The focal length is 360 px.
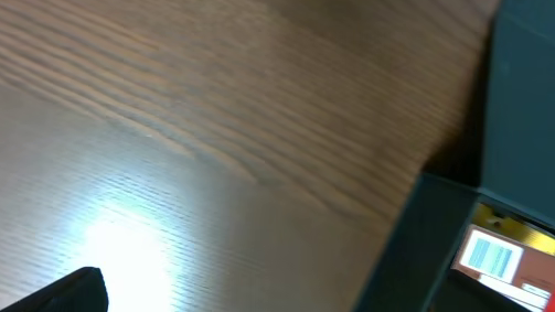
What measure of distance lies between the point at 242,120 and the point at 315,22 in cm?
10.6

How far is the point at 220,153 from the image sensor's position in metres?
0.32

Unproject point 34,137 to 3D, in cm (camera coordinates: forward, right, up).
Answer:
(29.2, -20.3, 1.6)

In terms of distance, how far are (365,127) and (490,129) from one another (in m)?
0.10

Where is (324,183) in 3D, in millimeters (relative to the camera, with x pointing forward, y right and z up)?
(338, 44, -26)

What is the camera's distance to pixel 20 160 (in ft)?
0.96

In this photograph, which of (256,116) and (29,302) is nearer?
(29,302)

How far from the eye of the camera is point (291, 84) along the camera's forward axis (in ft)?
1.05

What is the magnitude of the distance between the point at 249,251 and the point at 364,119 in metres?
0.16

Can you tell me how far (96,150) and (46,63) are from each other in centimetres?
8.0

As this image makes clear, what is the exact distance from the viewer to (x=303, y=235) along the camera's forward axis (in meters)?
0.34

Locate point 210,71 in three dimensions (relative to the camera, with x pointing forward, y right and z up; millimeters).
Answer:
(307, -58, 73)

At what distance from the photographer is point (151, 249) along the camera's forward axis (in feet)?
1.06

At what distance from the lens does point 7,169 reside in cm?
29.3

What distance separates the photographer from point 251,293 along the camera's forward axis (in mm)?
344

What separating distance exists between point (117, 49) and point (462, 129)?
32.4 centimetres

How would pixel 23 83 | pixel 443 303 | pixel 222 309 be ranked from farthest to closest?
pixel 222 309 → pixel 23 83 → pixel 443 303

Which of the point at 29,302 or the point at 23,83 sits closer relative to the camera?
the point at 29,302

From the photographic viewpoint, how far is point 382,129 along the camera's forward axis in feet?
1.11

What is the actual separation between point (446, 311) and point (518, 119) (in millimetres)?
280

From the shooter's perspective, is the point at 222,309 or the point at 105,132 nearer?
the point at 105,132

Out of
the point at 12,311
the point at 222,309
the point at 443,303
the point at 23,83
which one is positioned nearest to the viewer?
the point at 12,311

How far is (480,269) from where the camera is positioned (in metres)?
0.28
